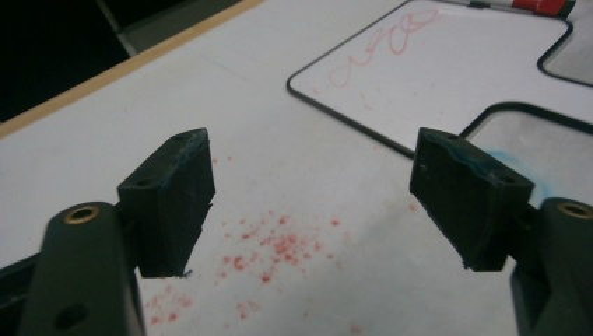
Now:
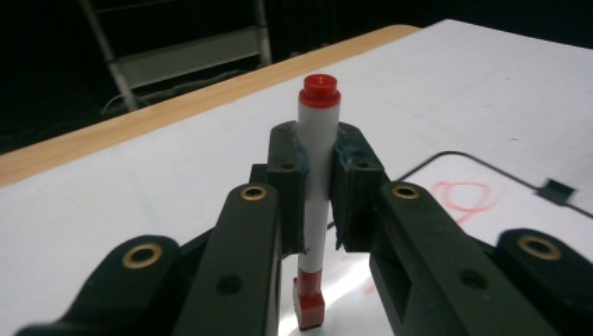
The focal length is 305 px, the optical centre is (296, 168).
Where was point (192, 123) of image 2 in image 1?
[230, 22]
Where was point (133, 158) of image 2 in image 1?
[197, 47]
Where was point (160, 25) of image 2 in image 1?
out of view
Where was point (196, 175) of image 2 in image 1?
[245, 45]
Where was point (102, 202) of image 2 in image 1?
[189, 68]
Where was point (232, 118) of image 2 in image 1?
[258, 13]
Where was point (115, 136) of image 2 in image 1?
[173, 45]
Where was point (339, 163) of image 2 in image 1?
on the gripper
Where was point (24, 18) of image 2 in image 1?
out of view
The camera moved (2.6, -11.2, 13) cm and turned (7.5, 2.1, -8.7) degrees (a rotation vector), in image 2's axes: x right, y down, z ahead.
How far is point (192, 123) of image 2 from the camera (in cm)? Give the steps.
Match in image 1: (230, 22)
Lens distortion: small
Corrected for the turn = (230, 22) rotated by (-7.5, -2.1, 8.7) degrees = (241, 59)
Shift in y = 59 − 123 = -64 px
Pixels from centre = 59 − 168 = -109 px
Depth = (focal length × move down − pixels from centre × move ahead) / shift = (305 × (-11.2) − (-109) × 13) / (-64) = (-3416 − (-1417)) / (-64) = -1999 / (-64) = 31.2 cm
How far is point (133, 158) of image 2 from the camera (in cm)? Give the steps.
Match in image 1: (197, 47)
Lens distortion: small
Corrected for the turn = (197, 47) rotated by (-7.5, -2.1, 8.7) degrees = (205, 76)
Shift in y = 76 − 158 = -82 px
Pixels from centre = 76 − 168 = -92 px
Depth = (focal length × move down − pixels from centre × move ahead) / shift = (305 × (-11.2) − (-92) × 13) / (-82) = (-3416 − (-1196)) / (-82) = -2220 / (-82) = 27.1 cm
